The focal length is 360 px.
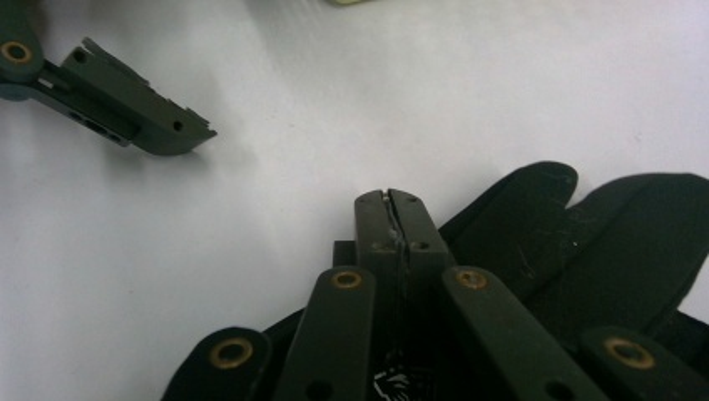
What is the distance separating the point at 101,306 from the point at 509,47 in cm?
18.3

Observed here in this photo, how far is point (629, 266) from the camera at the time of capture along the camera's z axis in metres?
0.095

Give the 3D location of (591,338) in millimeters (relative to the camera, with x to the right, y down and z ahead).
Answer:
(37, 21, 56)

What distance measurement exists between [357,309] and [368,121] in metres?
0.093

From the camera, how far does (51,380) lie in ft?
0.323

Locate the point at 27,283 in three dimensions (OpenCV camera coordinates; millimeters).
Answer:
(-97, 25, 107)

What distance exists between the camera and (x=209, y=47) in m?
0.148

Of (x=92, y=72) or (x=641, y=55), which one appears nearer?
(x=92, y=72)

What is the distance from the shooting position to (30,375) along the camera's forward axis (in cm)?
9.8

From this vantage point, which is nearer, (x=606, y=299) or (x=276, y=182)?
(x=606, y=299)

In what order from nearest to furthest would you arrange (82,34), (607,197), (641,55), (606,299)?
(606,299), (607,197), (82,34), (641,55)

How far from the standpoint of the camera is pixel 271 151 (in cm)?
13.1

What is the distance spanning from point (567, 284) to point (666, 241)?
0.032 m

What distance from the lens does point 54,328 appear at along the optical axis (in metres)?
0.103

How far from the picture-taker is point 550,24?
6.62 inches

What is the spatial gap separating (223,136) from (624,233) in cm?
13.1

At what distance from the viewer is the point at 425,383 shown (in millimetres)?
74
